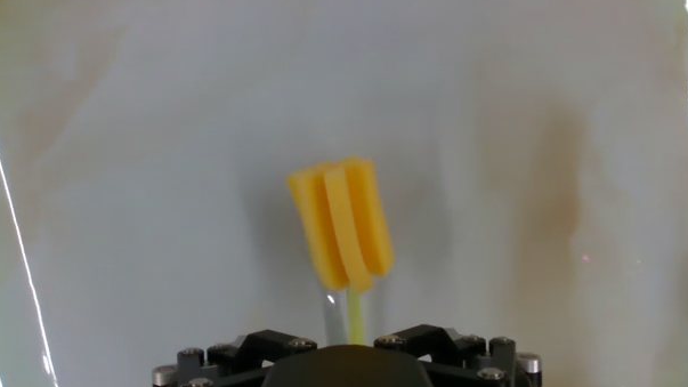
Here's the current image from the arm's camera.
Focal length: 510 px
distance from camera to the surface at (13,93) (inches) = 12.6
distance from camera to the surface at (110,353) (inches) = 13.0
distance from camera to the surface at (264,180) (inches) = 12.9
